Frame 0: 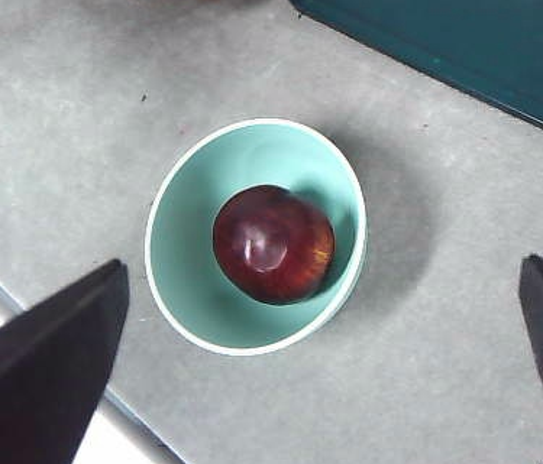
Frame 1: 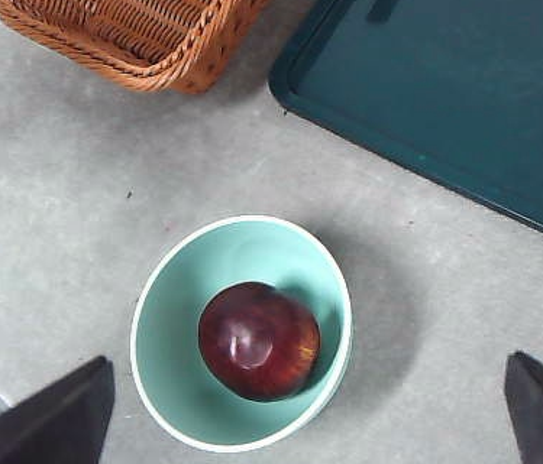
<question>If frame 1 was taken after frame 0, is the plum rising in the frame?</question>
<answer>No</answer>
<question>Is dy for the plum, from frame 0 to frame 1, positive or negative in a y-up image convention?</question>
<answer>Negative</answer>
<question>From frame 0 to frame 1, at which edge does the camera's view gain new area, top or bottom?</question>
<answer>Top</answer>
